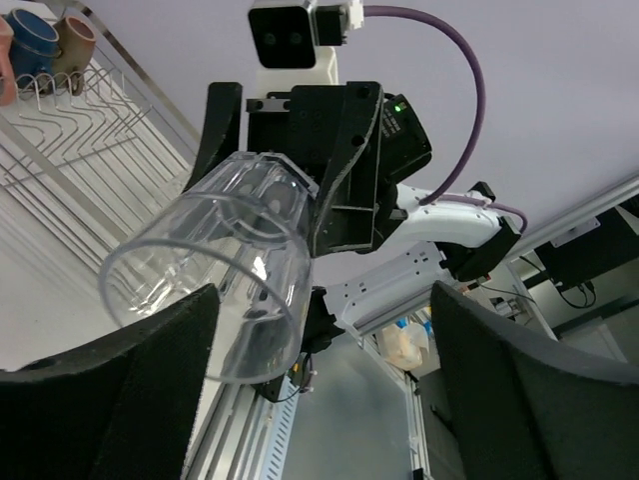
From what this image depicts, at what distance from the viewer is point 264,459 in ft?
1.812

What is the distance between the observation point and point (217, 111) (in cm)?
24.7

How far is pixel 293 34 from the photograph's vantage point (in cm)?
24.9

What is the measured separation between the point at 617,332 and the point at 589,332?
296 millimetres

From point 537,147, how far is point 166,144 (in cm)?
74.6

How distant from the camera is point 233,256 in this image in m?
0.132

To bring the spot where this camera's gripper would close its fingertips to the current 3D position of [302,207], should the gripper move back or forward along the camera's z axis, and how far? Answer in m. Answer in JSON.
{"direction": "forward", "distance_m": 0.032}

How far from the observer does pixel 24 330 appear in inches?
15.39

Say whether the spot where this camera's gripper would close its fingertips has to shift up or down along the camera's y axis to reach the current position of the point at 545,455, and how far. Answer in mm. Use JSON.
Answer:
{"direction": "down", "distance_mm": 21}

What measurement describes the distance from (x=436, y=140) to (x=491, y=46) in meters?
0.189

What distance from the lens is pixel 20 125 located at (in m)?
0.515

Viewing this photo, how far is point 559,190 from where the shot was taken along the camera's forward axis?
2.725 feet

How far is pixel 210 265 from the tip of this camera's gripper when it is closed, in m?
0.052

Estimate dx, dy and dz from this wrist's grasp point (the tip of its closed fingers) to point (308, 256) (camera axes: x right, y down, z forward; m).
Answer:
(-0.006, -0.012, 0.022)

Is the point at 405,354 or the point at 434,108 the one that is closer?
the point at 434,108

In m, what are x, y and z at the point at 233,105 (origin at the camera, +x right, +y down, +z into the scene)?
(-0.058, -0.086, 0.246)

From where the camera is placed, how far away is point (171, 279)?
0.163 meters

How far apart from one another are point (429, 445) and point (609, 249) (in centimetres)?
67.1

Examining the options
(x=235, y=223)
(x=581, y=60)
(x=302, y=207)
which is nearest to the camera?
(x=235, y=223)

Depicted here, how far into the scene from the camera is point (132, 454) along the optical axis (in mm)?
85

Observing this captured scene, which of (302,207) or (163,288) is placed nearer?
(163,288)

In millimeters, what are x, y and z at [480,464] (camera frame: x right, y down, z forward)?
(40, 58, 100)

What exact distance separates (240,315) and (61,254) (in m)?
0.404

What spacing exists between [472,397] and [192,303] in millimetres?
87

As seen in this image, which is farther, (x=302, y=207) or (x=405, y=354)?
(x=405, y=354)

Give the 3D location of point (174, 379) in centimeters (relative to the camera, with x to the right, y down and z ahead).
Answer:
(-4.2, 3.8, 10.8)

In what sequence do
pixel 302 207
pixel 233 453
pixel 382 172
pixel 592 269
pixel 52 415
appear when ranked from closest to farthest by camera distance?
pixel 52 415
pixel 302 207
pixel 382 172
pixel 233 453
pixel 592 269
